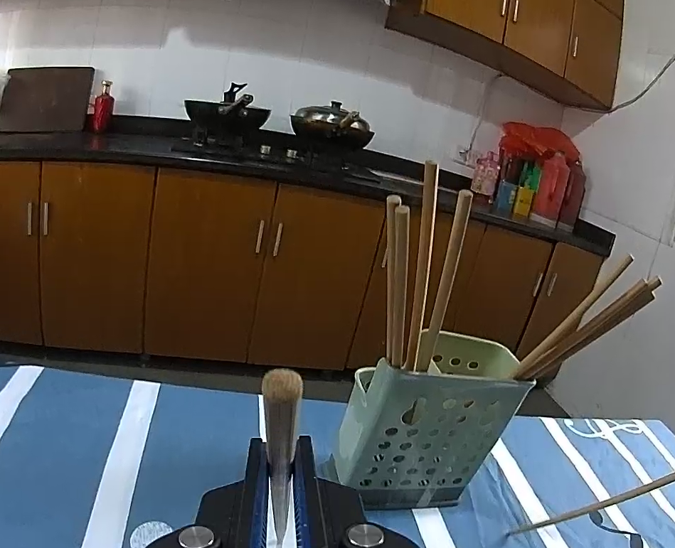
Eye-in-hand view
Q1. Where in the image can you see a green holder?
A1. (x=429, y=441)

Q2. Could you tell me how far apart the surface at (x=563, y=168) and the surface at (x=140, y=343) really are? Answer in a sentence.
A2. It's about 1.92 m.

